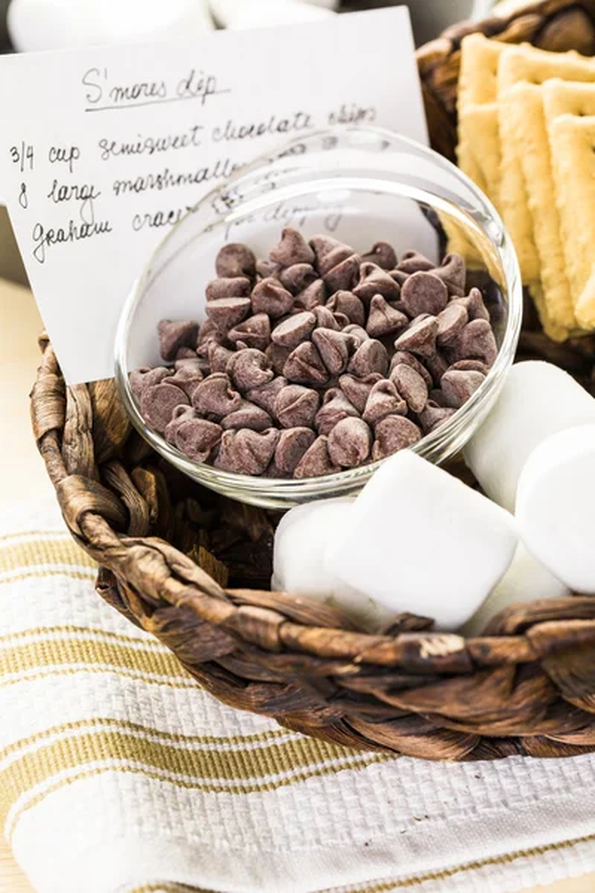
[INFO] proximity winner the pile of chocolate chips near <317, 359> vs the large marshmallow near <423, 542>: the large marshmallow
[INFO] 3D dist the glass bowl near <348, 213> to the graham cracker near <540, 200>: 5 centimeters
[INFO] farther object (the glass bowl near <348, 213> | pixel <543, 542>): the glass bowl near <348, 213>
